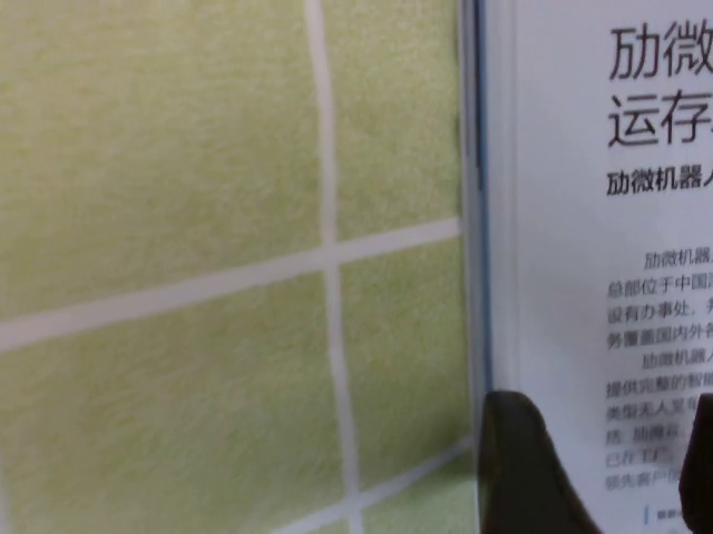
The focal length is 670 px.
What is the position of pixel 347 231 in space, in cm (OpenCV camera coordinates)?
(-0.2, -0.6, 9.9)

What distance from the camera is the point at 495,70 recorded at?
0.105m

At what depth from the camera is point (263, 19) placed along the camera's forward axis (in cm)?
8.8

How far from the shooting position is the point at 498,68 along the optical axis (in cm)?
10.5

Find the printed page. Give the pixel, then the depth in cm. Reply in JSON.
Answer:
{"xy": [602, 223], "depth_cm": 11.1}

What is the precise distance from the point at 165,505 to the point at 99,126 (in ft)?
0.163

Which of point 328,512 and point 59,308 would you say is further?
point 328,512

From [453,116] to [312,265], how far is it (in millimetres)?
33

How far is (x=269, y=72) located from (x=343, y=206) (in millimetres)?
22

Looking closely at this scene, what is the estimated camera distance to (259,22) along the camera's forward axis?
87mm

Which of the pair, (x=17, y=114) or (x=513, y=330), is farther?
(x=513, y=330)

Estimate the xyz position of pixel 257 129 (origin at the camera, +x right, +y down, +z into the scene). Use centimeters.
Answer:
(-1.3, -1.9, 8.9)

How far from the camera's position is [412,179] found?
0.341ft

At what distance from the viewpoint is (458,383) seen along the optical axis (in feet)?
0.377

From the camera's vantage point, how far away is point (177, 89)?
82 millimetres

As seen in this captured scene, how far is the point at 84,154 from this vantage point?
0.257 ft
